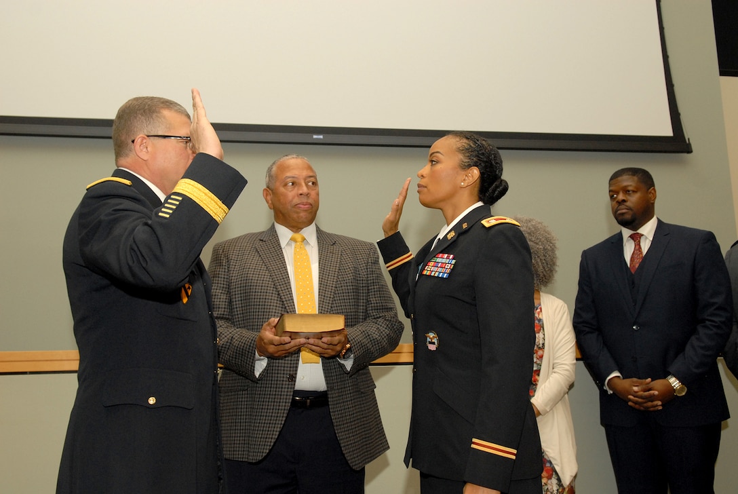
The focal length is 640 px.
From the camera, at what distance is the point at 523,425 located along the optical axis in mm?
1758

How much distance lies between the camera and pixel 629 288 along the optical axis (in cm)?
299

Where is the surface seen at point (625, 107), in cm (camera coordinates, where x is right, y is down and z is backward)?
(151, -82, -375)

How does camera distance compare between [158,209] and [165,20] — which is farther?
[165,20]

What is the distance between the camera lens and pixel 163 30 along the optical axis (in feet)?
10.5

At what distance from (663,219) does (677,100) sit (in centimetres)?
74

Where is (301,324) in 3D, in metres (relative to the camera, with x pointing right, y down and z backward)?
(-0.22, 0.26, -2.12)

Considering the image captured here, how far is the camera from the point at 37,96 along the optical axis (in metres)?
3.07

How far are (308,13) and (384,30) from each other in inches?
16.5

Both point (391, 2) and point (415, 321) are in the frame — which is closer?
point (415, 321)

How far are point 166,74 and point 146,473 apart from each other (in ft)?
7.52

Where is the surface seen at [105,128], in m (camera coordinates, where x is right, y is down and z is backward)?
(-1.29, -0.58, -3.11)

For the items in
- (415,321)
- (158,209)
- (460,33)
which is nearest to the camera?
(158,209)

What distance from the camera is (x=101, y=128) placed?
311 cm

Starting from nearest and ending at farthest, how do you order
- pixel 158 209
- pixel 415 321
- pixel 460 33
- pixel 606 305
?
pixel 158 209
pixel 415 321
pixel 606 305
pixel 460 33

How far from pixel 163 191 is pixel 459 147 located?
93 cm

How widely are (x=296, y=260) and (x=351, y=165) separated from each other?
0.95 m

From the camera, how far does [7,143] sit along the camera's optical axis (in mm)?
3076

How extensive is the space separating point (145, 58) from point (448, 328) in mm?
2244

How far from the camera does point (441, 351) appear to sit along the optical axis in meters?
1.83

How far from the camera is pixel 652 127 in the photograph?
3.77m

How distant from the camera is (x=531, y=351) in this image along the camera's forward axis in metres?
1.71

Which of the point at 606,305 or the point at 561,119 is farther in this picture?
the point at 561,119
